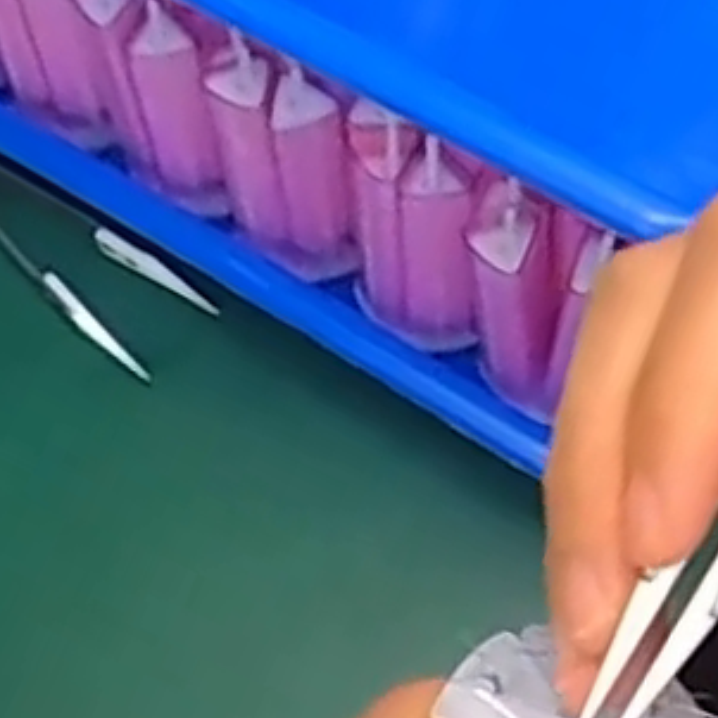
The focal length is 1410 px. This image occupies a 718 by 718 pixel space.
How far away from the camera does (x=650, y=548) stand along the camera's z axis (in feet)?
0.561

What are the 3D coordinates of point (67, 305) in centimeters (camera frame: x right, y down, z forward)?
(-7.7, -1.4, 38.9)

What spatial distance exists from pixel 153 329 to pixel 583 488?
224 mm

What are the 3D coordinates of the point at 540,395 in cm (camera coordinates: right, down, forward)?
(4.6, 0.9, 35.2)

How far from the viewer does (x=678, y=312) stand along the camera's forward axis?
17.3cm

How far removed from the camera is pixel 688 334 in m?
0.172

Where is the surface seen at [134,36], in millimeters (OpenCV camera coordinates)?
(-52, -74, 344)

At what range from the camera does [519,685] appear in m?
0.201

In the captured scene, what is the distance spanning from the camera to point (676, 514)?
0.557 ft

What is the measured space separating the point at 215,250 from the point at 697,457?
214 mm

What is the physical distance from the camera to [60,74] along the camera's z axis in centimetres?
39.1

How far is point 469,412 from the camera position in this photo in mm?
337

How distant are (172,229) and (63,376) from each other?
0.162ft

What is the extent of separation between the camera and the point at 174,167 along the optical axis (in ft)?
1.263

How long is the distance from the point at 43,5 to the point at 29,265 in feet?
0.229

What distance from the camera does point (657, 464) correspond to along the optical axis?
0.171 m
